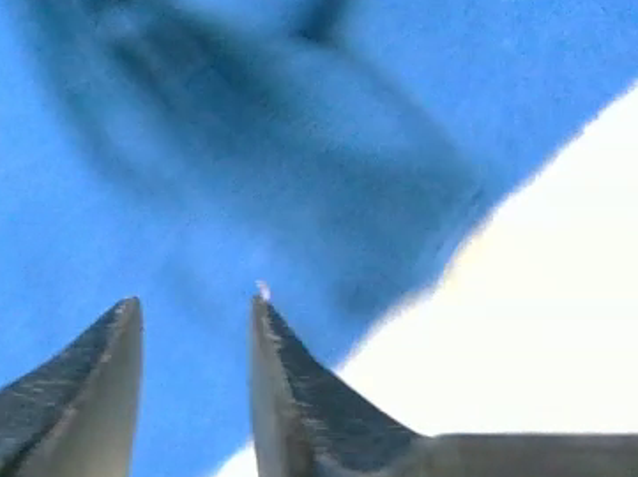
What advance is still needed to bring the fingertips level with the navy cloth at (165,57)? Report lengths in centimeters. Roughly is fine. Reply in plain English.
Something like 8 centimeters.
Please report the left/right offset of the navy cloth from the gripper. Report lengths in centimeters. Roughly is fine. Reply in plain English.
Roughly 1 centimeter to the left for the navy cloth.
